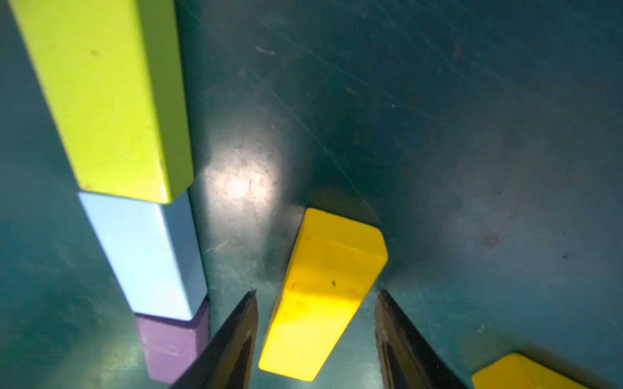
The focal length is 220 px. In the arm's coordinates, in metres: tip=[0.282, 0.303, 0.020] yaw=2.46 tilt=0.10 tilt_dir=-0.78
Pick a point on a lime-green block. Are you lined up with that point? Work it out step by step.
Lime-green block: at (102, 47)
Where the gripper would land: (312, 310)
Gap right in the image ≈ -0.049 m
Gap up in the image ≈ 0.092 m
Image right, in the arm's axes = (cos(yaw), sin(yaw)) = (cos(2.46), sin(2.46)) = (-0.777, 0.630)
Image up, in the arm's axes = (-sin(yaw), cos(yaw)) = (-0.630, -0.777)
Move = gap right × image right + gap up × image up = -0.049 × (-0.777, 0.630) + 0.092 × (-0.630, -0.777) = (-0.020, -0.102) m
New position = tip + move = (0.282, 0.303) + (-0.020, -0.102) = (0.262, 0.201) m
Distance to move = √((-0.020)² + (-0.102)²) = 0.104 m
Lined up (within 0.02 m)? 0.104 ≥ 0.02, so no
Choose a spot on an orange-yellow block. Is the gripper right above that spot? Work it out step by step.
Orange-yellow block: at (513, 373)
Where the gripper would land: (312, 310)
Gap right in the image ≈ 0.099 m
Gap up in the image ≈ -0.036 m
Image right, in the arm's axes = (cos(yaw), sin(yaw)) = (cos(2.46), sin(2.46)) = (-0.777, 0.630)
Image up, in the arm's axes = (-sin(yaw), cos(yaw)) = (-0.630, -0.777)
Move = gap right × image right + gap up × image up = 0.099 × (-0.777, 0.630) + (-0.036) × (-0.630, -0.777) = (-0.054, 0.090) m
New position = tip + move = (0.282, 0.303) + (-0.054, 0.090) = (0.228, 0.393) m
Distance to move = √((-0.054)² + 0.090²) = 0.105 m
Lined up (within 0.02 m)? 0.105 ≥ 0.02, so no
